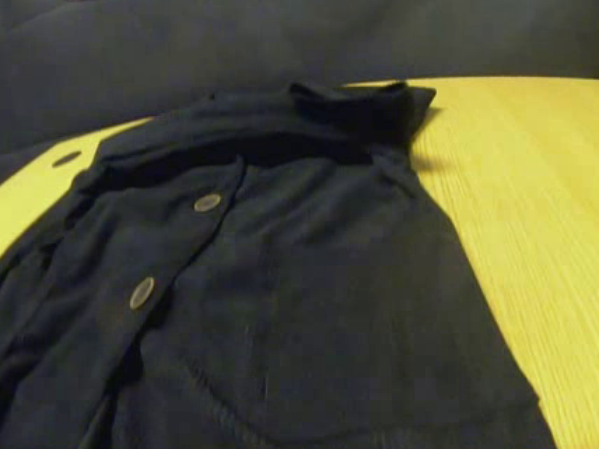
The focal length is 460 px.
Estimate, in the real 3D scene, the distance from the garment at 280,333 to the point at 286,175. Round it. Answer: They're about 0.17 metres apart.
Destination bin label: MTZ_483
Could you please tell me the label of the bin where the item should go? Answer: MTZ_483
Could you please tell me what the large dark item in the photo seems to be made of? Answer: Dark woven fabric
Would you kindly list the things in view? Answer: Dark buttoned garment, yellowish wooden table
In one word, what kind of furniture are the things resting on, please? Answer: Table
